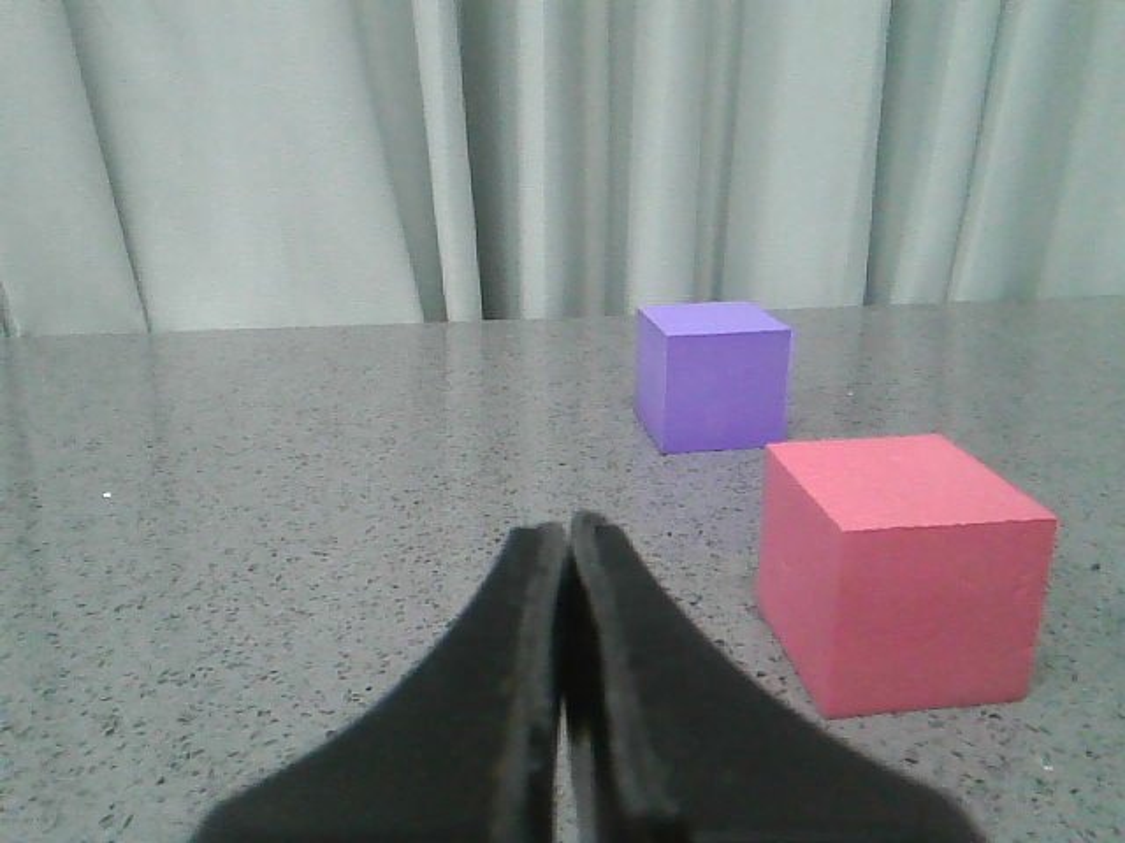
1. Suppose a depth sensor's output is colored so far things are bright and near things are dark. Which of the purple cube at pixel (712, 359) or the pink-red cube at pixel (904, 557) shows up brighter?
the purple cube
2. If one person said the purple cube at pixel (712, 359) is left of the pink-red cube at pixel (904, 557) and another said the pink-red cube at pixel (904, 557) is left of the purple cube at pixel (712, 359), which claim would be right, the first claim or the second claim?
the first claim
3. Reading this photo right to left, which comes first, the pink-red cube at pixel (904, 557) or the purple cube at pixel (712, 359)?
the pink-red cube
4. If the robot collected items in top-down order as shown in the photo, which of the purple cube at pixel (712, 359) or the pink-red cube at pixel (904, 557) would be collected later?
the pink-red cube
